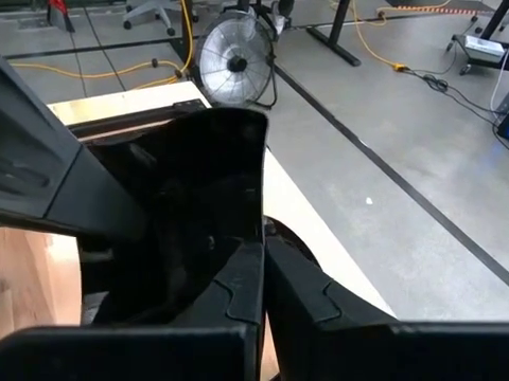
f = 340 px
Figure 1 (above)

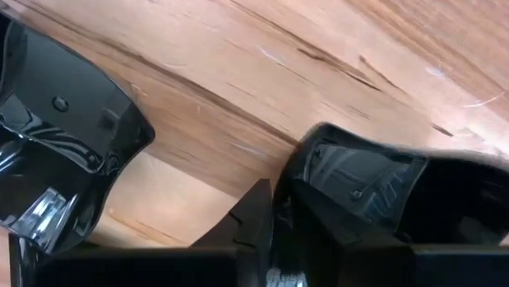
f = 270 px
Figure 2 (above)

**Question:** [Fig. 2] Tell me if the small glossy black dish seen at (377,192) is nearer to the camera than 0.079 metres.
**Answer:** Nope.

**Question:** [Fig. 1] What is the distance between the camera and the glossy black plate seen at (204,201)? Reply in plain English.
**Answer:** From where the picture was taken, the glossy black plate seen at (204,201) is about 0.14 metres away.

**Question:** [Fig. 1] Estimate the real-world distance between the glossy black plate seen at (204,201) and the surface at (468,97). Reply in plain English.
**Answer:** Taking depth into account, the glossy black plate seen at (204,201) and the surface at (468,97) are 3.21 metres apart.

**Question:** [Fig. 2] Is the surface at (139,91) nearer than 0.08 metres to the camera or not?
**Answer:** Nope.

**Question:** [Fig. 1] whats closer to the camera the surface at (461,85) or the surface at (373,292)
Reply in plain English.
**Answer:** Checking the surface at (461,85) against the surface at (373,292), the one with less depth is the surface at (373,292).

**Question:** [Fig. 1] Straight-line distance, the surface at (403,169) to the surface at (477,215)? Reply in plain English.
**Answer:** Going straight from the surface at (403,169) to the surface at (477,215) covers 0.44 metres.

